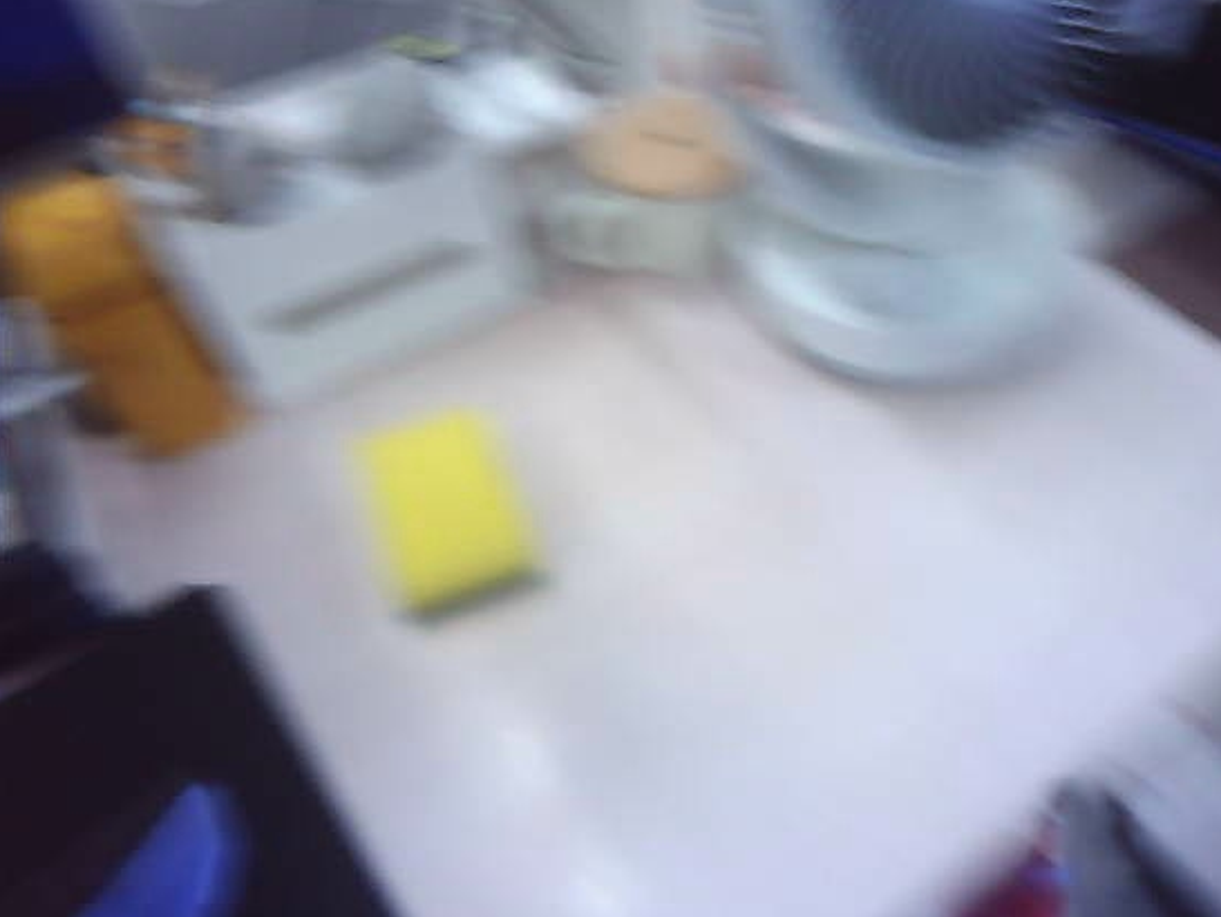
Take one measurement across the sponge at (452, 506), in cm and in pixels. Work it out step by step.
Real span: about 6.6 cm
Endpoints: (381, 530), (513, 486)
Span in pixels = sqrt((513 - 381)^2 + (530 - 486)^2) = 139 px
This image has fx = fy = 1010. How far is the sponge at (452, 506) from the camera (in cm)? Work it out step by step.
Depth = focal length * real span / span in pixels = 1010 * 6.6 / 139 = 48.0 cm
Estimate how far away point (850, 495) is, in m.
0.544
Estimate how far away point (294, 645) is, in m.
0.492
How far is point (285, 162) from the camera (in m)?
0.522
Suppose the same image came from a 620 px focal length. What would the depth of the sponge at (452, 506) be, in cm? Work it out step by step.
Depth = focal length * real span / span in pixels = 620 * 6.6 / 139 = 29.4 cm
